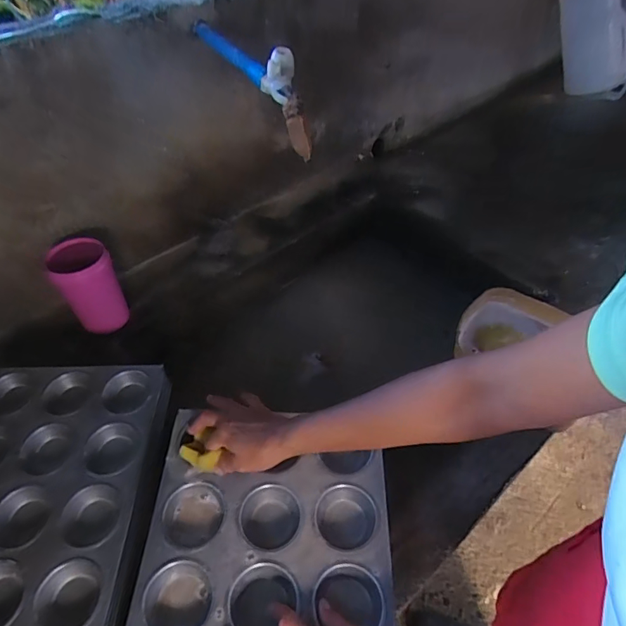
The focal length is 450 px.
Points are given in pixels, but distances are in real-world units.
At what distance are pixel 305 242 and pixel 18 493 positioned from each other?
0.617 meters

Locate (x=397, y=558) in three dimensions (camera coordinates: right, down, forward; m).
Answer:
(0.097, 0.281, 0.515)

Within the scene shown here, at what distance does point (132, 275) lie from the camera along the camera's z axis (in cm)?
82.2

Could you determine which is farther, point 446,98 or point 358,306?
point 446,98

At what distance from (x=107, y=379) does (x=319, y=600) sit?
387 millimetres

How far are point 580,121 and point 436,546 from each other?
1.255m

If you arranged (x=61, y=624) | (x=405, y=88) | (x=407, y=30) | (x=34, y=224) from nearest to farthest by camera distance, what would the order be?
(x=61, y=624), (x=34, y=224), (x=407, y=30), (x=405, y=88)

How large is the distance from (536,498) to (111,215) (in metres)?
1.295

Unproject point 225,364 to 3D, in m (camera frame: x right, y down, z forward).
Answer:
(-0.153, 0.089, 0.778)

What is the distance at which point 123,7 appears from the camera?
2.054ft

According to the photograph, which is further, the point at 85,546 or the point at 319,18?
the point at 319,18

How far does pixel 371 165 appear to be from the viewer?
1.054 metres

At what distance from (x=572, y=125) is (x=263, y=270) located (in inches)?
39.77

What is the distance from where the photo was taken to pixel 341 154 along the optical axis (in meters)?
1.057

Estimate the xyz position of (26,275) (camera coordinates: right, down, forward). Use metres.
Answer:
(-0.463, -0.060, 0.715)

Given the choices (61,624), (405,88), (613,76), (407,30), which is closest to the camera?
(61,624)

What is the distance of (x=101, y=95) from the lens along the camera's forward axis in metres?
0.633

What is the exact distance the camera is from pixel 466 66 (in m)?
1.148

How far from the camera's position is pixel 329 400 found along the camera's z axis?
0.782 m

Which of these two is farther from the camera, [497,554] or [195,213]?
[497,554]

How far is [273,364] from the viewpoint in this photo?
0.796 meters

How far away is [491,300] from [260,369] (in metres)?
0.401

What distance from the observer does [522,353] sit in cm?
36.1
